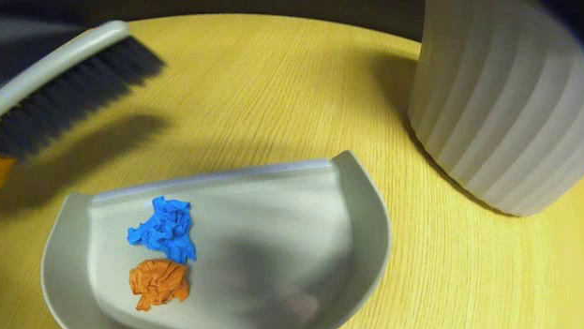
1. How far off is the spot at pixel (x=155, y=287) from whoever took this picture, in cm? Answer in JSON.
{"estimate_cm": 13.9}
2. How far off is the orange paper wad at (x=158, y=282) from whoever took this picture, in cm? Answer in JSON.
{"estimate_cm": 14.1}
3. How far off is the blue paper wad at (x=165, y=230) from whoever took this picture, in cm? Answer in JSON.
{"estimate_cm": 16.0}
